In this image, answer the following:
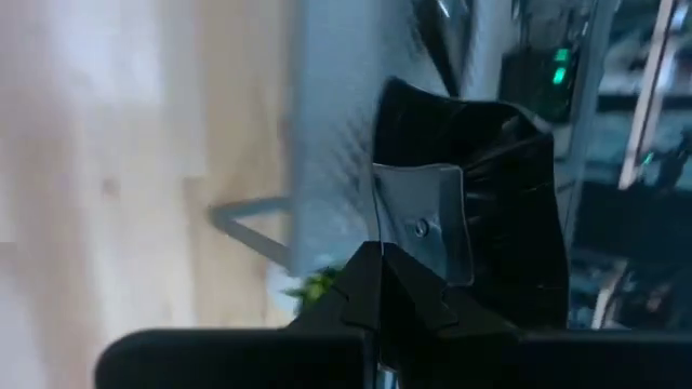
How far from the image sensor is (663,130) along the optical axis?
247.4 centimetres

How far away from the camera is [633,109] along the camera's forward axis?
8.419 feet

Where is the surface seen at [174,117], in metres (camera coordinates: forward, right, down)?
(0.285, -0.138, -0.064)

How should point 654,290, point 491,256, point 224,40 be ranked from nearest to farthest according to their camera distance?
point 491,256 → point 224,40 → point 654,290

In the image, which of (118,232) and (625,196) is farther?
(625,196)

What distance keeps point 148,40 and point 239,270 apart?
0.216 metres

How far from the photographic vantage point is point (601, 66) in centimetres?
261.2

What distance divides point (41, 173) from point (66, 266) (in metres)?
0.069

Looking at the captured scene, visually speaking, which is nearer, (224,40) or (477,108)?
(477,108)

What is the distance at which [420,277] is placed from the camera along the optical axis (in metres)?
0.081

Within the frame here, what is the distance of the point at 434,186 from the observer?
5.05 inches

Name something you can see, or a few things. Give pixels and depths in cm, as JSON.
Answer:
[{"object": "glossy black mini plate", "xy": [487, 184], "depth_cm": 12.4}]

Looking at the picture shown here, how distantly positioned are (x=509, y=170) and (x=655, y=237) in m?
3.225

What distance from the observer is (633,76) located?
2.543 m

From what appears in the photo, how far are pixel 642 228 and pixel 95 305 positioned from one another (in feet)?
10.815

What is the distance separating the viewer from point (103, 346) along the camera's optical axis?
27.9cm

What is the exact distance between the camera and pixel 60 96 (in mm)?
232

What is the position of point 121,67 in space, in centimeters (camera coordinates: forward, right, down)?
(25.3, -16.2, -9.3)
